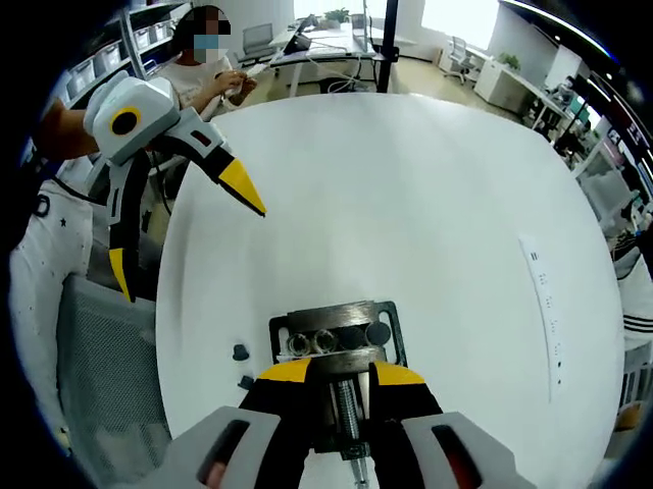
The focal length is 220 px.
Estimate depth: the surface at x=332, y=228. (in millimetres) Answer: Roughly 267 mm
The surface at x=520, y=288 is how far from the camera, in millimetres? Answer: Roughly 232 mm
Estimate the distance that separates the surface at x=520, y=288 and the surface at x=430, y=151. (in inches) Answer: Roughly 11.1 in
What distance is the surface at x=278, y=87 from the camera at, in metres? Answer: Roughly 1.824 m
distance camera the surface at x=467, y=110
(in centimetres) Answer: Roughly 43.1 cm
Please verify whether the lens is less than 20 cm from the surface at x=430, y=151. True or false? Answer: False
